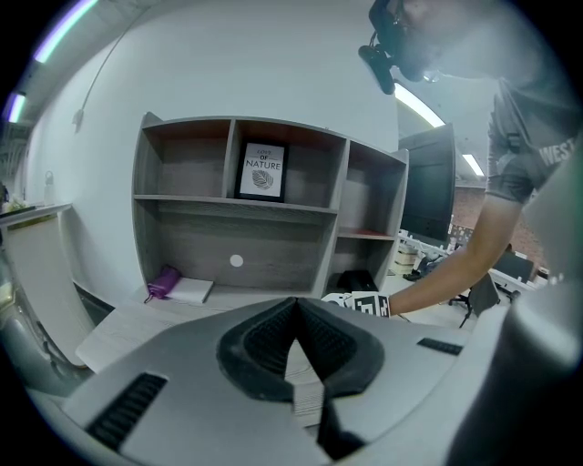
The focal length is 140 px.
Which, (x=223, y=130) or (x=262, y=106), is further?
(x=262, y=106)

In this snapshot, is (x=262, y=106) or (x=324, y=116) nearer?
(x=262, y=106)

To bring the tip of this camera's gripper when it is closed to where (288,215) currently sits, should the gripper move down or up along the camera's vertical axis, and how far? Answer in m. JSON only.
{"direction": "up", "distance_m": 0.114}

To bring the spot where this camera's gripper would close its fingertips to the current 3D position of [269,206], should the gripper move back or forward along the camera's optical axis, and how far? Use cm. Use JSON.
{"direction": "forward", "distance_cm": 22.8}

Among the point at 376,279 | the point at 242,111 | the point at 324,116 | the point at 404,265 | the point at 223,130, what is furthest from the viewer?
the point at 404,265

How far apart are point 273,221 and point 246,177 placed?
0.562 feet

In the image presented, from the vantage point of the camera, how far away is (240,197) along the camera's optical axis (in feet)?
1.286

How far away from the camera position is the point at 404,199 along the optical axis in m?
0.411

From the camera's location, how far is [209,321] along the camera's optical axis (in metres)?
0.063

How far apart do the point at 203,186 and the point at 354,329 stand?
1.744 feet

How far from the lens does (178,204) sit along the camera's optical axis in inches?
15.39

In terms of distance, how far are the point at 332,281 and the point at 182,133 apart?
796mm

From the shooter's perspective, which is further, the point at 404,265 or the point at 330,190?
the point at 404,265

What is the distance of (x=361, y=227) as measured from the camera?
1.779 feet

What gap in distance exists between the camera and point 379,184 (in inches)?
19.95

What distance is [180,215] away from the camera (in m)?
0.412

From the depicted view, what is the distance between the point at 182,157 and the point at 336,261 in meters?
0.716

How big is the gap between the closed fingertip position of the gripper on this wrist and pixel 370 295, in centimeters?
22.6

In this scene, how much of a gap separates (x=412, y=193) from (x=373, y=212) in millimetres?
544

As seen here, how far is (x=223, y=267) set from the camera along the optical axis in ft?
1.602

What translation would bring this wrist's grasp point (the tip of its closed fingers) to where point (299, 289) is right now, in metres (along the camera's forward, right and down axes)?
(0.437, 0.016, 0.186)

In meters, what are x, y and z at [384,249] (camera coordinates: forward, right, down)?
(0.478, 0.357, 0.068)

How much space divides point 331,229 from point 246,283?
38.6 cm

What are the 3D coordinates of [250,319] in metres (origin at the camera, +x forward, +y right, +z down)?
(0.070, -0.025, 0.051)

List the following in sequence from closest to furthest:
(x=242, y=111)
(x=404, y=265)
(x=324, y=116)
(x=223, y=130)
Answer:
(x=223, y=130)
(x=242, y=111)
(x=324, y=116)
(x=404, y=265)

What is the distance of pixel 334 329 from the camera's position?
66mm

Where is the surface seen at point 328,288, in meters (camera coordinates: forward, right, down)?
(0.572, 0.154, 0.250)
